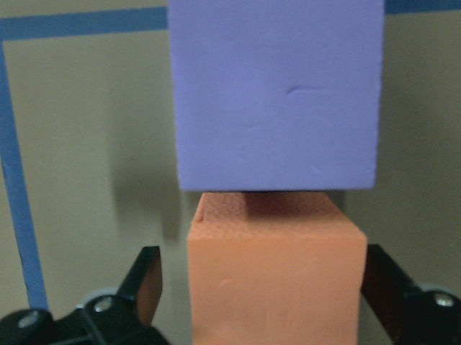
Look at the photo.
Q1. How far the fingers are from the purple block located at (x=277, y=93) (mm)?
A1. 85

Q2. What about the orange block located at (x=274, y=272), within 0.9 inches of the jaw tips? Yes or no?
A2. No

